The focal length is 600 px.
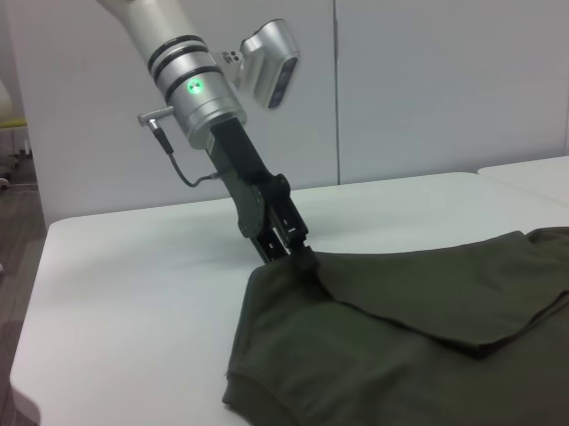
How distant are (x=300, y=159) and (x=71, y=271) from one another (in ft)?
1.211

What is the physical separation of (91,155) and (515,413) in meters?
0.613

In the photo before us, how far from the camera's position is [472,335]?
1.384 ft

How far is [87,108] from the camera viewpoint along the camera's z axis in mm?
767

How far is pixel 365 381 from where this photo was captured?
0.370m

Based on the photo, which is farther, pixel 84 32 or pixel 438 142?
pixel 438 142

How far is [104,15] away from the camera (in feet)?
2.430

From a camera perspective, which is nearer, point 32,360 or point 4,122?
point 32,360

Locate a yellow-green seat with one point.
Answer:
[15,124]

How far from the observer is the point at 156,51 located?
536mm

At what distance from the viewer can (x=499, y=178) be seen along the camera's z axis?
0.863 m

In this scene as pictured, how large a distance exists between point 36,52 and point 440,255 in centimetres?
52.3

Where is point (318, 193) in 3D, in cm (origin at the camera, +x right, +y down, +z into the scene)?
(4.7, -2.7, 84.4)

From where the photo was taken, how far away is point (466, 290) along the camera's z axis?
49.6cm

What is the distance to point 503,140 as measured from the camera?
94.8cm

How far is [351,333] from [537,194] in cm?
45.5

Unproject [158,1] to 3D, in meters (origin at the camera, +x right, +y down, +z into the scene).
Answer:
(-0.112, -0.190, 0.548)

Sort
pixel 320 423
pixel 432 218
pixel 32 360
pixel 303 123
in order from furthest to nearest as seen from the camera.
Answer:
pixel 303 123, pixel 432 218, pixel 32 360, pixel 320 423
